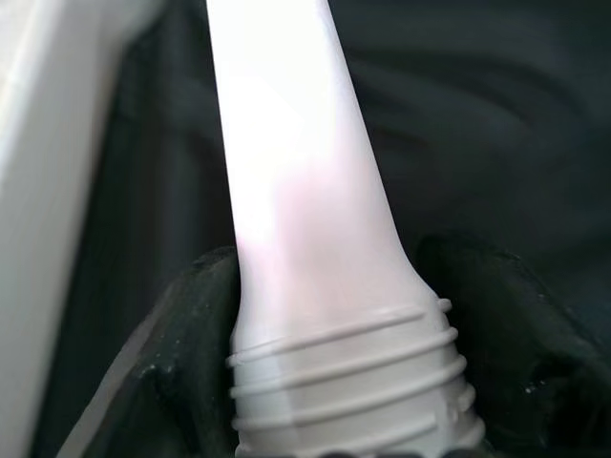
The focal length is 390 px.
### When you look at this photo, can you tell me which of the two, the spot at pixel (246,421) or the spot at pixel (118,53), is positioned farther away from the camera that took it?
the spot at pixel (118,53)

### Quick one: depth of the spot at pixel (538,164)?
around 112 millimeters

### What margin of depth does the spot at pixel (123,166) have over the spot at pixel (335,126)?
around 49 millimeters

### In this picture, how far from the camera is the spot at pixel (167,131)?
around 138 millimeters

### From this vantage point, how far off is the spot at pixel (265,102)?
around 94 millimeters

